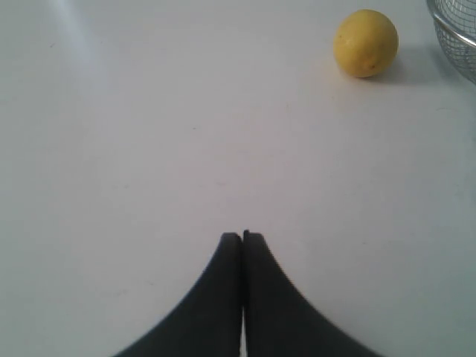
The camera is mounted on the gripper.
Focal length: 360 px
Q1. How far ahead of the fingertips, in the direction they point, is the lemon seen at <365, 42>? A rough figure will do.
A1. approximately 23cm

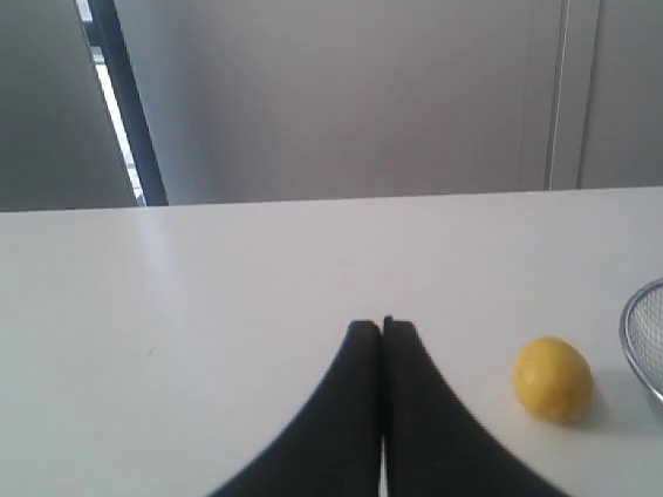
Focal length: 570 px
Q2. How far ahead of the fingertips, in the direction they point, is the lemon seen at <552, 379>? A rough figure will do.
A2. approximately 23cm

